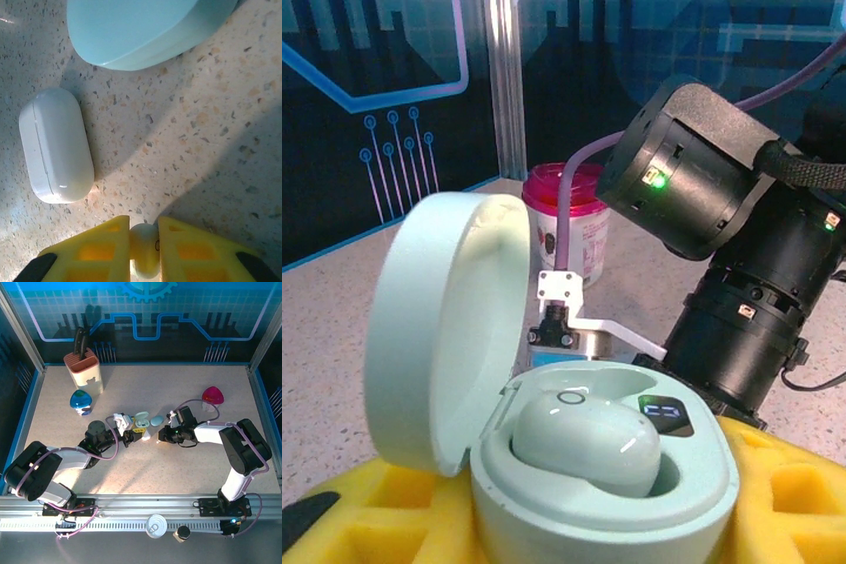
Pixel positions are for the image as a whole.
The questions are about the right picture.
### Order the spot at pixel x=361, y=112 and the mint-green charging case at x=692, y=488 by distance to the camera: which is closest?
The mint-green charging case at x=692, y=488.

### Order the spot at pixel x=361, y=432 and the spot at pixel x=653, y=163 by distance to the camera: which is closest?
The spot at pixel x=653, y=163.

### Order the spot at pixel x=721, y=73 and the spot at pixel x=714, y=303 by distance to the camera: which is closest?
The spot at pixel x=714, y=303.

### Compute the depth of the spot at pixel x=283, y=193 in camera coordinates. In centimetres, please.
Approx. 54.3 centimetres.

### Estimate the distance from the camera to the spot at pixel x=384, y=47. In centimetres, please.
Approx. 60.4 centimetres.

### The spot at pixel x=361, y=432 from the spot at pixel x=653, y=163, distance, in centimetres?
Approx. 26.7 centimetres.

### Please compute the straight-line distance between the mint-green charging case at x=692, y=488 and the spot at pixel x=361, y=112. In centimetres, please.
Approx. 65.3 centimetres.

